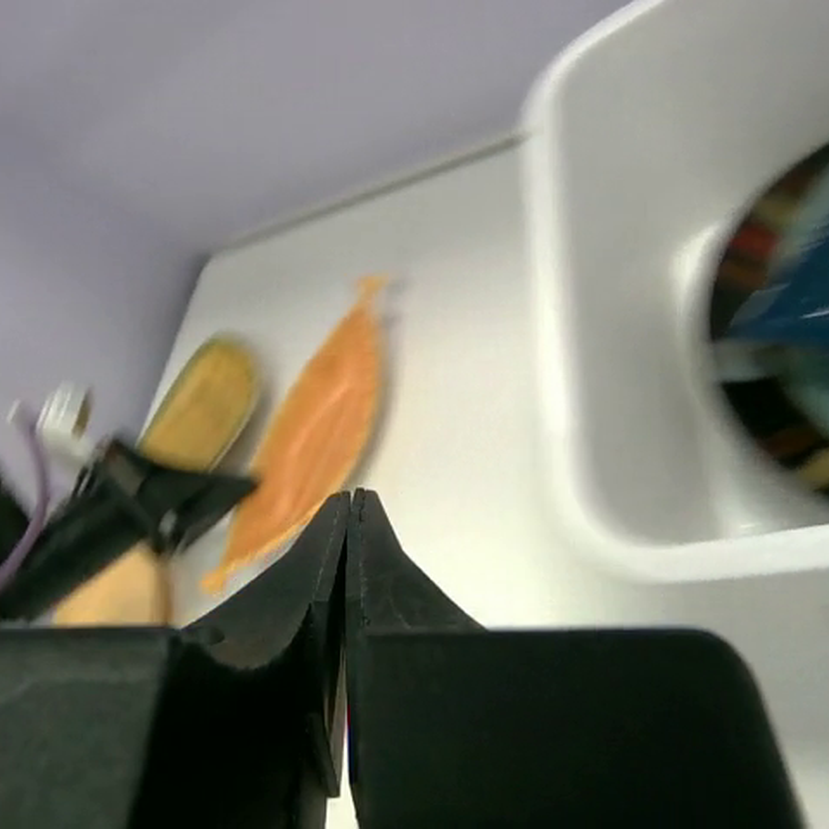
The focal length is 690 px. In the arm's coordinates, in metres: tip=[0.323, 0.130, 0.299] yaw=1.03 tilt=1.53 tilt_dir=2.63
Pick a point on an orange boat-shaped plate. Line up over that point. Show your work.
Orange boat-shaped plate: at (308, 456)
Where the gripper would land: (744, 725)
Offset right in the image ≈ -0.273 m
Offset up in the image ≈ 0.255 m
Image right, in the arm's axes = (cos(yaw), sin(yaw)) = (cos(1.03), sin(1.03)) = (0.515, 0.857)
Image up, in the arm's axes = (-sin(yaw), cos(yaw)) = (-0.857, 0.515)
Move = offset right × image right + offset up × image up = -0.273 × (0.515, 0.857) + 0.255 × (-0.857, 0.515) = (-0.359, -0.103) m
Goal = tip + move = (0.323, 0.130) + (-0.359, -0.103) = (-0.036, 0.027) m
Length of the move = √((-0.359)² + (-0.103)²) = 0.373 m
Lined up before moving (within 0.02 m)? 0.373 ≥ 0.02, so no
